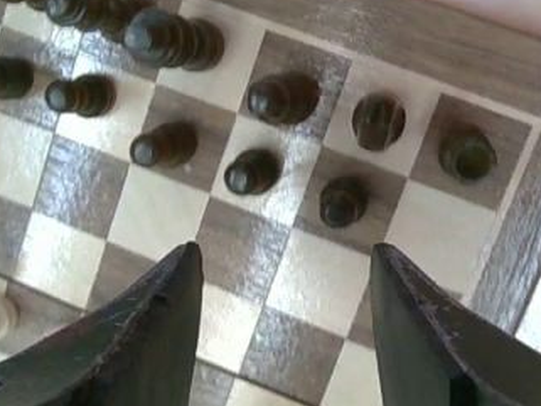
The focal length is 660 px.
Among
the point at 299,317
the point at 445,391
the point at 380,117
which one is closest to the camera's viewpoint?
the point at 445,391

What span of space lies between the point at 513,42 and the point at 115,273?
158 millimetres

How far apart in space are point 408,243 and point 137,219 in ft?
0.313

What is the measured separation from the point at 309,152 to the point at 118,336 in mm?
138

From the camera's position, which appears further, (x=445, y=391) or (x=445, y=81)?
(x=445, y=81)

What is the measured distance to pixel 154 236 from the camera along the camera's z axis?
23.7 cm

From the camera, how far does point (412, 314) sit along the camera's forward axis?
0.336 feet

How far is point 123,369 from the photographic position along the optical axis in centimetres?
8.3

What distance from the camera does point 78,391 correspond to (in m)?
0.072

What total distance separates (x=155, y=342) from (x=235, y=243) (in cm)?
13.2

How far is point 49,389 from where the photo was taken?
7.3 centimetres

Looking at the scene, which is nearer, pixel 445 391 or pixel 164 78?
pixel 445 391

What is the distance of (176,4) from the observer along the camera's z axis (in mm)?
222

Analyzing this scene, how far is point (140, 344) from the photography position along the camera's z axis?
0.091 meters

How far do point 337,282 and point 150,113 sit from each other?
0.285 ft

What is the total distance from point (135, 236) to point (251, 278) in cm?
4.4

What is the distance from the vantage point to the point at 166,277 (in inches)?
4.68

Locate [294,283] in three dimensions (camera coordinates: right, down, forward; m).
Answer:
(0.008, 0.028, 0.230)

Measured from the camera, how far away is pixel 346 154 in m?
0.219

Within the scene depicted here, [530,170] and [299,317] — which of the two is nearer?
[530,170]

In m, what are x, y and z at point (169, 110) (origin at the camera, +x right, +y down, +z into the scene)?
(-0.035, -0.032, 0.229)

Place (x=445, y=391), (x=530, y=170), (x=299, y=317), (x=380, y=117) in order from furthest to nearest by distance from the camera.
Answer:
(x=299, y=317) → (x=530, y=170) → (x=380, y=117) → (x=445, y=391)

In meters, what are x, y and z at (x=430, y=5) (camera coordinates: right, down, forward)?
(0.051, -0.063, 0.205)
